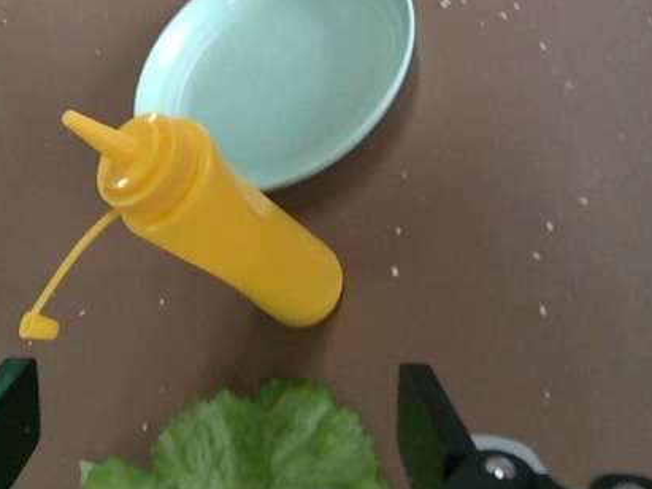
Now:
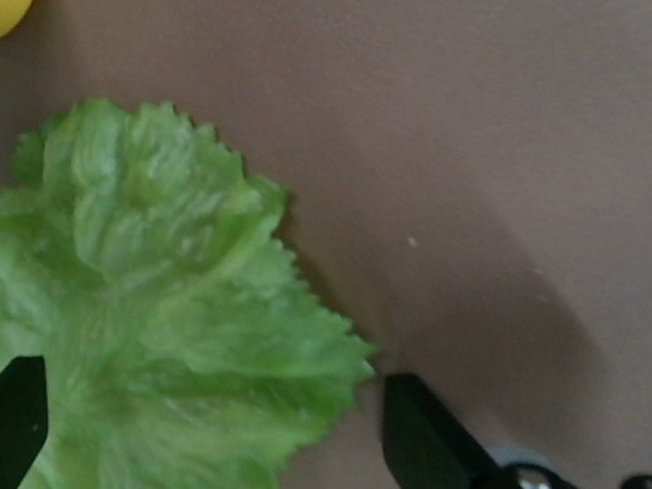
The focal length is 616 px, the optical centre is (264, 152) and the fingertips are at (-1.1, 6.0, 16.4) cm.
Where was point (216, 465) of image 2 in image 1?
out of view
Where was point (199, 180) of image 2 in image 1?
[351, 462]
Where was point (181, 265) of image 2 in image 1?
out of view
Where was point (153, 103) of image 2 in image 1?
[349, 409]
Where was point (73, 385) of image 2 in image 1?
out of view
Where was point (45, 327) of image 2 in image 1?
[227, 484]
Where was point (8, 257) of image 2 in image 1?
[230, 434]
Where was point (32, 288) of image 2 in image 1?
[234, 459]
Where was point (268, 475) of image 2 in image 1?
out of view
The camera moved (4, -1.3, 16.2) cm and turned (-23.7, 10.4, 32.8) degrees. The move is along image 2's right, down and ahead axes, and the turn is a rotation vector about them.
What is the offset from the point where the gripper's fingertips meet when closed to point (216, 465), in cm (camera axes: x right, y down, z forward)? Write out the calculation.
Match in image 1: out of view, so can't triangulate
Depth by eye ≈ 14.8 cm
Right of the camera = (x - centre x) × depth / focal length = (216 - 264) × 14.8 / 616 = -1.2 cm
Down from the camera = (y - centre y) × depth / focal length = (465 - 152) × 14.8 / 616 = 7.5 cm
From the fingertips = (right, down, depth) - fingertips = (-1.2, 7.5, 14.8) - (-1.1, 6.0, 16.4) = (-0.1, 1.5, -1.6) cm
Would closing now pinch that exact spot? maybe
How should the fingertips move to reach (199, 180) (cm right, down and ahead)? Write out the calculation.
Match in image 1: (351, 462)
Lens distortion: small
Corrected for the turn = (351, 462) rotated by (23.7, -10.4, -32.8) degrees = (309, 139)
Shift in x = 309 - 199 = 110 px
Pixels from centre = 309 - 264 = 45 px
Depth = (focal length × move right - pixels from centre × move ahead) / shift = (616 × 4 - 45 × 16.2) / 110 = (2464 - 729) / 110 = 1735 / 110 = 15.8 cm
Right of the camera = (x - centre x) × depth / focal length = (199 - 264) × 15.8 / 616 = -1.7 cm
Down from the camera = (y - centre y) × depth / focal length = (180 - 152) × 15.8 / 616 = 0.7 cm
From the fingertips = (right, down, depth) - fingertips = (-1.7, 0.7, 15.8) - (-1.1, 6.0, 16.4) = (-0.6, -5.3, -0.6) cm
Would closing now pinch that exact spot? no
